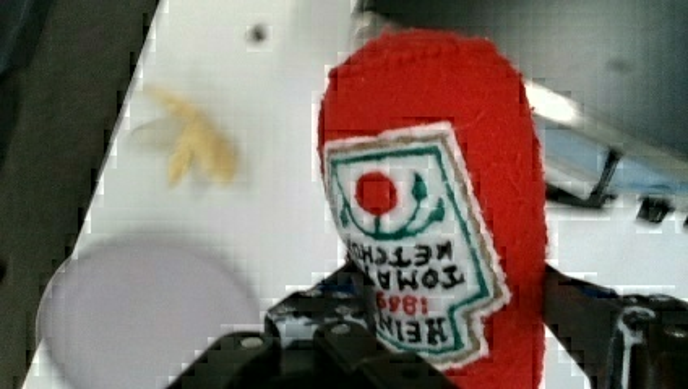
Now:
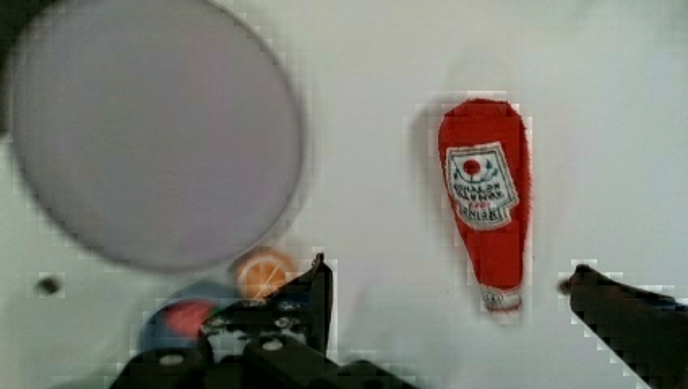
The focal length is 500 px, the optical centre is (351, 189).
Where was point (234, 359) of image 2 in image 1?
on the gripper
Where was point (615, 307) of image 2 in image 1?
on the gripper
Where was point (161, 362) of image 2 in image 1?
on the gripper
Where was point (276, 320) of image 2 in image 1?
on the gripper
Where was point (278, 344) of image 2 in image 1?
on the gripper
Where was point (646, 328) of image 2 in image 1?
on the gripper
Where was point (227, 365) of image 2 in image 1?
on the gripper
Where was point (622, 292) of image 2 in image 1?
on the gripper
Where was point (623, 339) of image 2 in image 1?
on the gripper
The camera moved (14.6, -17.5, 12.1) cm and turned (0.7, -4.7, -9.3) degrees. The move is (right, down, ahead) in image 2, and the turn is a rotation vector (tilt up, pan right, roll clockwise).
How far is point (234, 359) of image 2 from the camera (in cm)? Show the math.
Match in image 1: it moves with the camera, so can't triangulate
Depth by eye ≈ 10.5 cm
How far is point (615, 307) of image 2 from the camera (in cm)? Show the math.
Match in image 1: it moves with the camera, so can't triangulate
Depth by eye ≈ 14.4 cm
